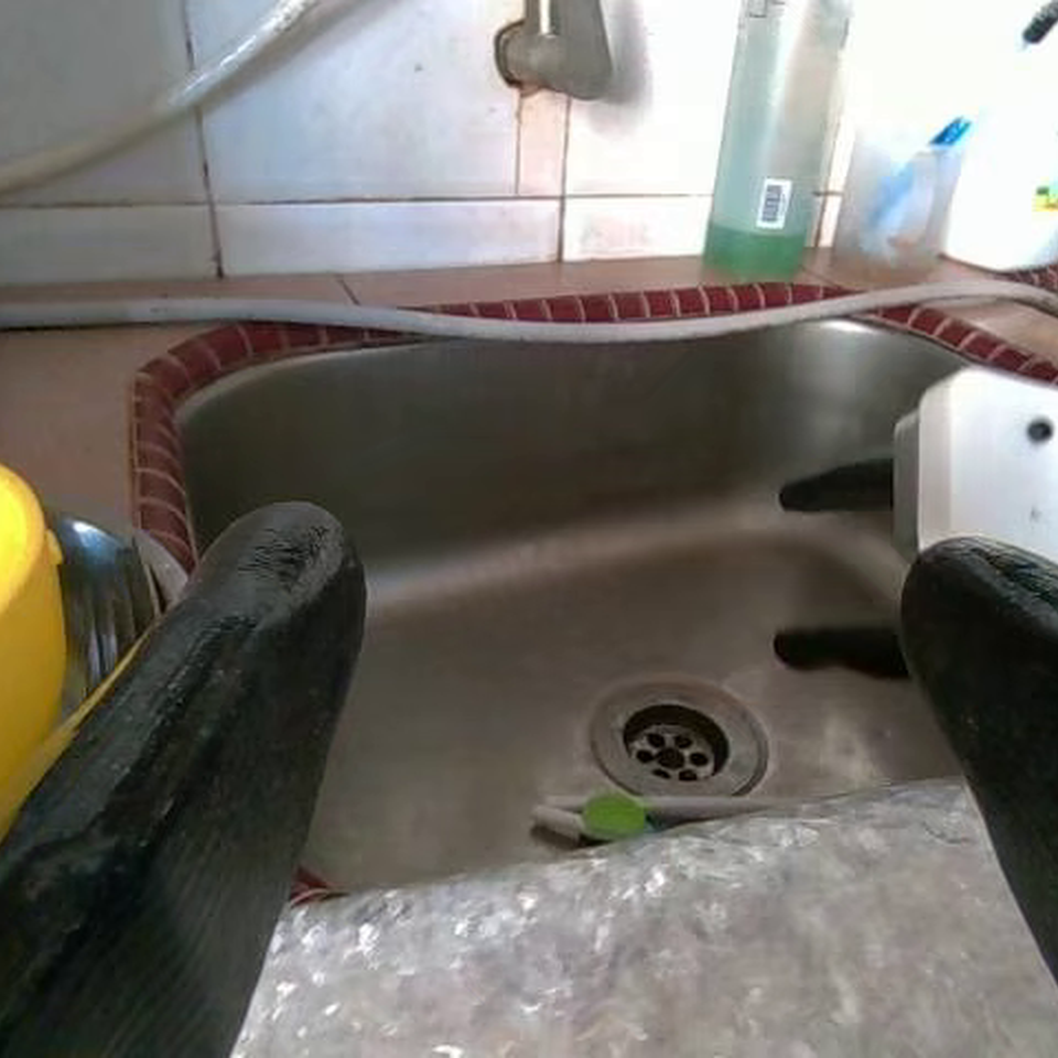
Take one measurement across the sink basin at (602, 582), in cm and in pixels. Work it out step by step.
Real span ≈ 22.1 cm
Edge pixels: (560, 347), (640, 789)
Span in pixels = √((640 − 560)² + (789 − 347)²) = 449 px
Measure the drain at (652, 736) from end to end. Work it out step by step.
Real span ≈ 8.6 cm
Edge pixels: (591, 736), (763, 736)
Span in pixels = 763 − 591 = 172 px
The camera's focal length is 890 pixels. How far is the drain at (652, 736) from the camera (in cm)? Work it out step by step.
Distance from the camera = focal length × real span ÷ span in pixels = 890 × 8.6 ÷ 172 = 44.5 cm
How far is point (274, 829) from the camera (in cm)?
7.4
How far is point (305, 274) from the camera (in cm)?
47.3
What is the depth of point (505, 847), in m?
0.370
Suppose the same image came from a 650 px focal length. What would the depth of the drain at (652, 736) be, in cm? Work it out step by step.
Distance from the camera = focal length × real span ÷ span in pixels = 650 × 8.6 ÷ 172 = 32.5 cm
